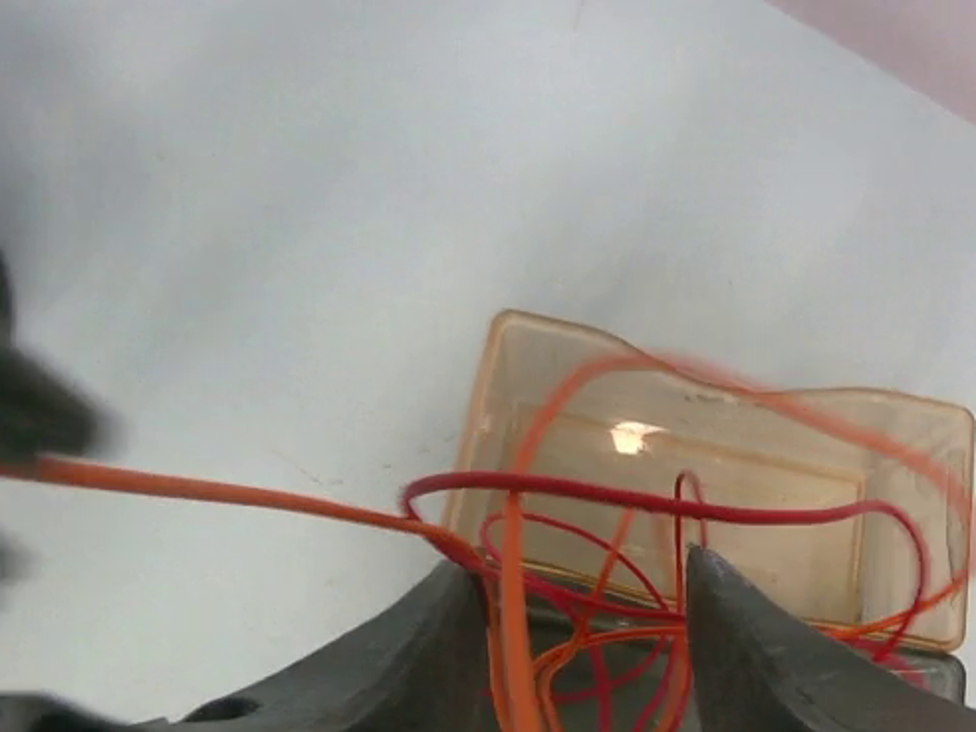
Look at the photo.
the small amber box at pixel (x=740, y=425) left/right from fingers	Right 5.8cm
the small amber box at pixel (x=740, y=425) forward separation from the gripper tips along the gripper's axis	11.8cm
